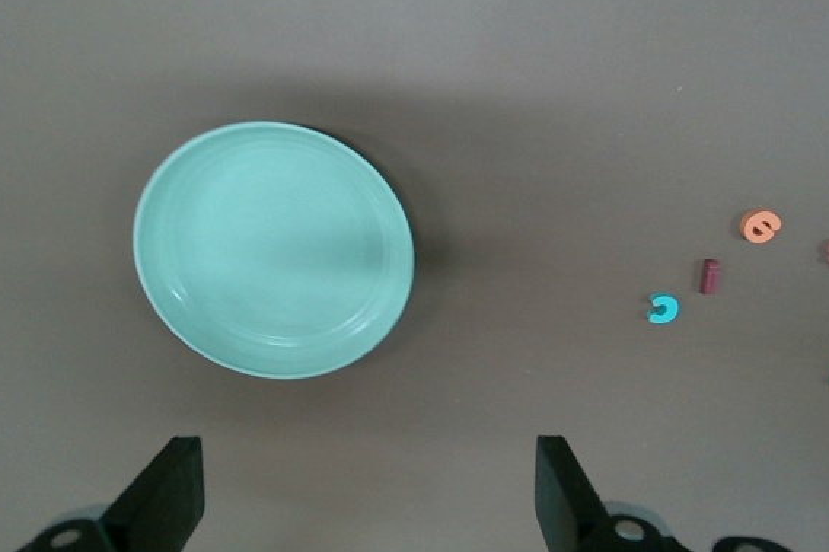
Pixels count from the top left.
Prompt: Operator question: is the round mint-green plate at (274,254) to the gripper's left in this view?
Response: Yep

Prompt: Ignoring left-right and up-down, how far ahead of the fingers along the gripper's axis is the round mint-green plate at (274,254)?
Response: About 26.0 cm

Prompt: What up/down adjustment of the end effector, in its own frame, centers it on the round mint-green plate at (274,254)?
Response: Up: 2.5 cm

